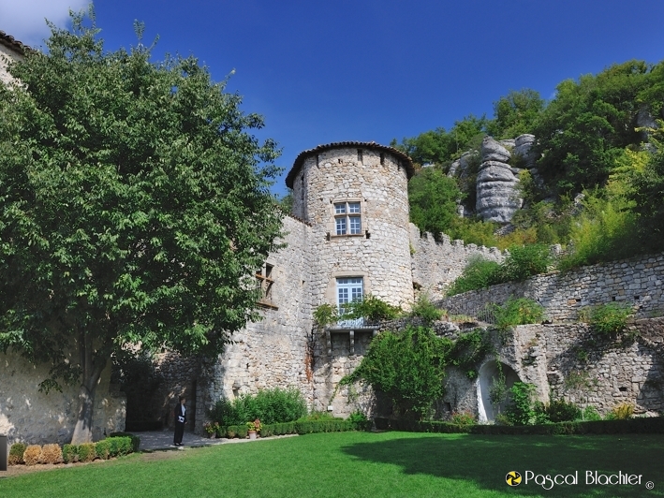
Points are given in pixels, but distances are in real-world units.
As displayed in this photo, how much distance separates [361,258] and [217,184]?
1065 centimetres

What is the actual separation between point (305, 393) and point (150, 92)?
13.7 meters

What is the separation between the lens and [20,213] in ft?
34.5

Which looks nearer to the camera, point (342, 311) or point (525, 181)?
point (342, 311)

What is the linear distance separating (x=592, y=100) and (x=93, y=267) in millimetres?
43068

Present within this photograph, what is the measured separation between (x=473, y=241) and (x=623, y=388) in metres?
21.6

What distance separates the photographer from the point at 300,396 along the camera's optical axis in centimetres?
2090

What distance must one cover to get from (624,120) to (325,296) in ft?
104

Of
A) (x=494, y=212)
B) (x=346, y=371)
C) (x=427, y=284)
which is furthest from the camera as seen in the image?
(x=494, y=212)

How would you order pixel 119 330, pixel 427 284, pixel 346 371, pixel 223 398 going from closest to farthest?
pixel 119 330 < pixel 223 398 < pixel 346 371 < pixel 427 284

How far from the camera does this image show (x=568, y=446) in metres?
11.5

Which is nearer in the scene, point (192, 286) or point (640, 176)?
point (192, 286)

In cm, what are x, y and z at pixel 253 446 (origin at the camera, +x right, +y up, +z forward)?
(-216, -544, 1409)

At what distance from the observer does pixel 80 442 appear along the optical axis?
12.1m

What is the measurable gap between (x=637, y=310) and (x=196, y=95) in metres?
16.3

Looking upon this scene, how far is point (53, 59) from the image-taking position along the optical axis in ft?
41.3

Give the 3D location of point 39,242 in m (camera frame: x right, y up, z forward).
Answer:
(-6.04, 0.13, 10.51)

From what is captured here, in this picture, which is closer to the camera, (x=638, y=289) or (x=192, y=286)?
(x=192, y=286)

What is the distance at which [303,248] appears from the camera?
22.9m

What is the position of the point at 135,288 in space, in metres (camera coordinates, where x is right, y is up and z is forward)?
(-4.29, -0.87, 11.12)

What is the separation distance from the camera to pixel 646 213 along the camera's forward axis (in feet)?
60.6

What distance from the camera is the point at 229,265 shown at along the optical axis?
492 inches

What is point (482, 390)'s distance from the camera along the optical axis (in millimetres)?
17822
